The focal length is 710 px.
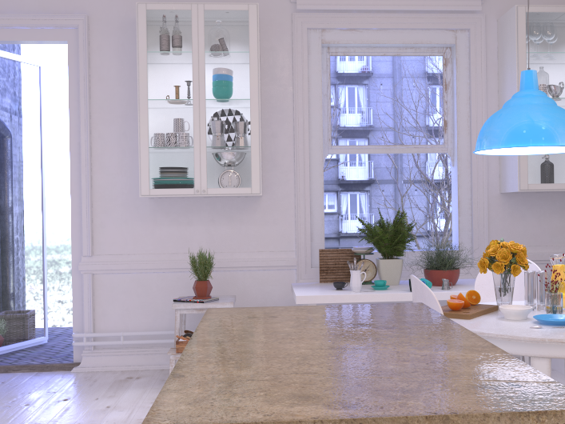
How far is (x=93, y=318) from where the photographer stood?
17.0 ft

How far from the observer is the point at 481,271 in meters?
3.37

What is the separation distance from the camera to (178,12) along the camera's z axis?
4830 mm

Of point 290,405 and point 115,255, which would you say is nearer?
point 290,405

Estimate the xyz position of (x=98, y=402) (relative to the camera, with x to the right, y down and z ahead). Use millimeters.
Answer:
(-1096, 1139, 4296)

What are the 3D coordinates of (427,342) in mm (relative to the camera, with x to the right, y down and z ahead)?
(315, 281, 1520)

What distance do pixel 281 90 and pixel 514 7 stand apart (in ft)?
5.76

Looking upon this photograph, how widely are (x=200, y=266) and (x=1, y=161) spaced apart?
7.12ft

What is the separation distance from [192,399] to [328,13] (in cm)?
452

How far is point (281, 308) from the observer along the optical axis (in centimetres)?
210

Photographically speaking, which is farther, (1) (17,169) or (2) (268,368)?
(1) (17,169)

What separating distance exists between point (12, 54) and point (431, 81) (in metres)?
3.42

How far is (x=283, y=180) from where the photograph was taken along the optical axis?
5.25 meters

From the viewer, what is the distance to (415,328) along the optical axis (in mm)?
1697

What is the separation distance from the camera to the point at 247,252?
5235mm

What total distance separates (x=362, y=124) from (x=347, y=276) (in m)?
1.22

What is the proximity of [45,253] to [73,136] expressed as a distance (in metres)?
1.40

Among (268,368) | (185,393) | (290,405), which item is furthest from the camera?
(268,368)

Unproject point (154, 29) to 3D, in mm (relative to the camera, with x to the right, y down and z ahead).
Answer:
(-857, -1228, 4824)

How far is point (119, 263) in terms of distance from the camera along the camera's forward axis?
5.20m

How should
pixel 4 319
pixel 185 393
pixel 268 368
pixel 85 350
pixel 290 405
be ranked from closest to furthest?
pixel 290 405 → pixel 185 393 → pixel 268 368 → pixel 85 350 → pixel 4 319

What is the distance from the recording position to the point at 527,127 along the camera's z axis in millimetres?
3297

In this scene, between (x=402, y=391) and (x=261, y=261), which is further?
(x=261, y=261)
